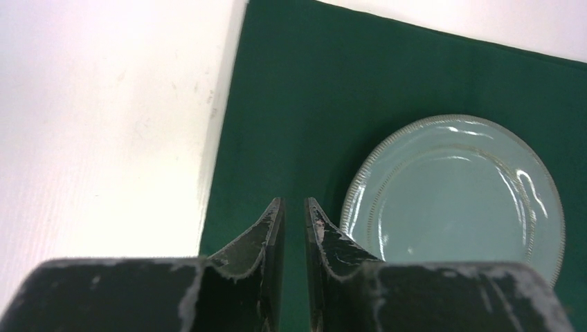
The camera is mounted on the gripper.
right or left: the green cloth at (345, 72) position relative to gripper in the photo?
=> right
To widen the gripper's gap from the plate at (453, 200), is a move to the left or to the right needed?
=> left
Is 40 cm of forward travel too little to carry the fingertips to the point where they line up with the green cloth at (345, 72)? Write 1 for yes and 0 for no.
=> 0
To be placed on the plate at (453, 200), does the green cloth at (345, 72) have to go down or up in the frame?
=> down
